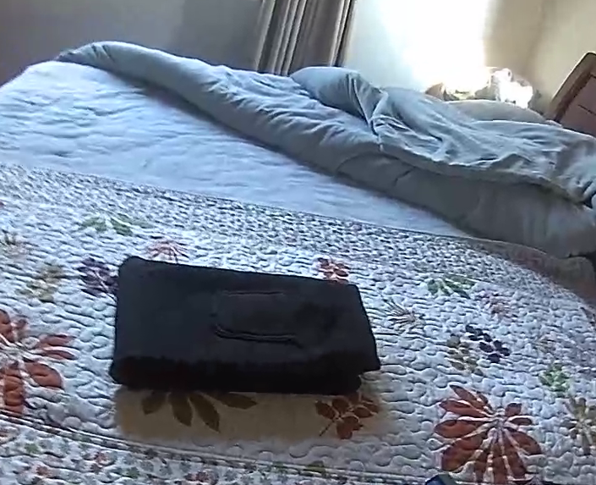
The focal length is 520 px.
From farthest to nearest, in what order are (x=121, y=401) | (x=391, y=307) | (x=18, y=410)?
(x=391, y=307) > (x=121, y=401) > (x=18, y=410)

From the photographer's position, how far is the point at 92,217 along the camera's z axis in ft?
2.703

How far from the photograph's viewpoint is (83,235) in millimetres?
763

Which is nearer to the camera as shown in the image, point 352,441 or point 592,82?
point 352,441

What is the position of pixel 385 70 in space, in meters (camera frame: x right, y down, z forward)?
(0.425, -0.801, 2.311)

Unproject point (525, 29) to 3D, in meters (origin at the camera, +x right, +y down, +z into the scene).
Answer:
(1.183, -1.111, 2.319)

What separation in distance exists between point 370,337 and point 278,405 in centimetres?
14.2

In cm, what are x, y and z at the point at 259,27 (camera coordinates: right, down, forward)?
(-13.4, -92.8, 210.0)

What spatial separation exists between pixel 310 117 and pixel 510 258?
25.77 inches

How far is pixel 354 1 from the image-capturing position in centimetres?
207.6

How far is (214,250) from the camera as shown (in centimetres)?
83.6

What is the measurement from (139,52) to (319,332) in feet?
4.315

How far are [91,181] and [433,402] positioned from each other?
29.27 inches

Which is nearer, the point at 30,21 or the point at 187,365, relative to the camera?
the point at 187,365

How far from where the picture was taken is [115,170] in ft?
3.479

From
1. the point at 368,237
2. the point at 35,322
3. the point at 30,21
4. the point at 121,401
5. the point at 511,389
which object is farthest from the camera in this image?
the point at 30,21

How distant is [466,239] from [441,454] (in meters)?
0.644

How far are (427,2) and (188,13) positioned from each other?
1.081 metres

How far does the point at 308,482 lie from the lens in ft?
1.601

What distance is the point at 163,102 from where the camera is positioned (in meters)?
1.497

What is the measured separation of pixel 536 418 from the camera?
2.169 feet

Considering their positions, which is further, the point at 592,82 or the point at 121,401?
the point at 592,82

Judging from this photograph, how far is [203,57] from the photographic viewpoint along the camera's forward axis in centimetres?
223.3
